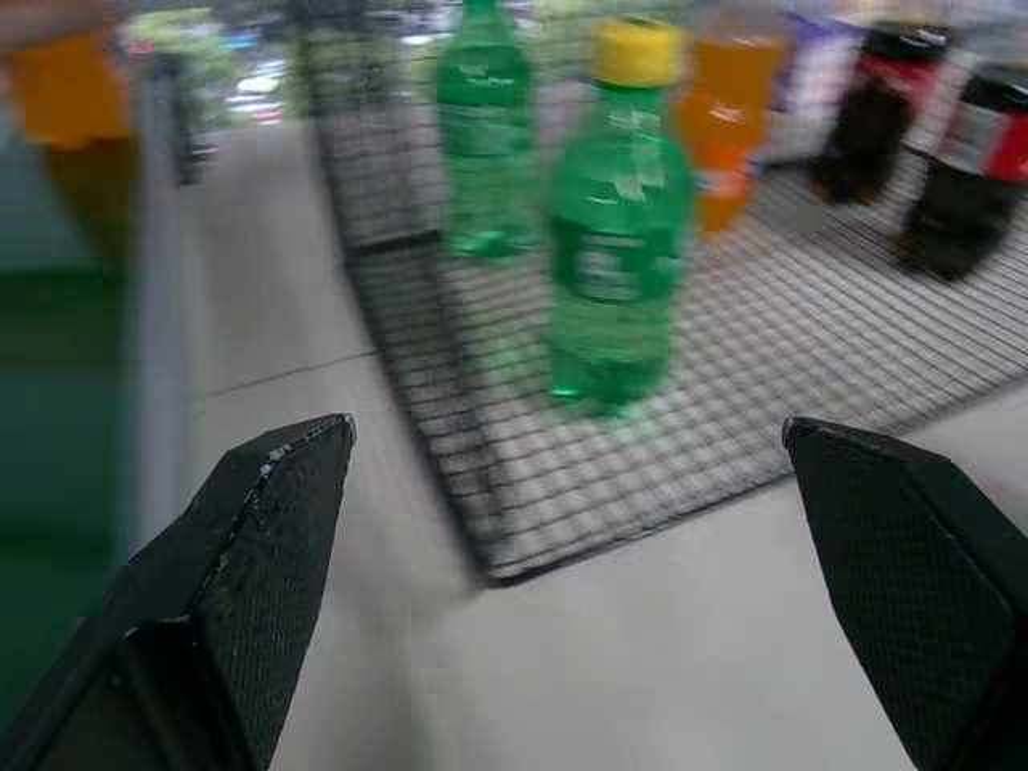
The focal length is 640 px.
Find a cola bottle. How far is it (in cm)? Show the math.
Position in the image: (901, 57)
Endpoints: (844, 96), (911, 124)
Size in the image = √((911 − 844)² + (124 − 96)²) = 73 px
Physical size ≈ 4.5 cm
Depth = focal length × physical size ÷ size in the image = 640 × 4.5 ÷ 73 = 39.5 cm
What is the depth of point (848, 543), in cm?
8.5
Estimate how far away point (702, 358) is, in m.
0.326
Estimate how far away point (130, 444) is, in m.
0.204
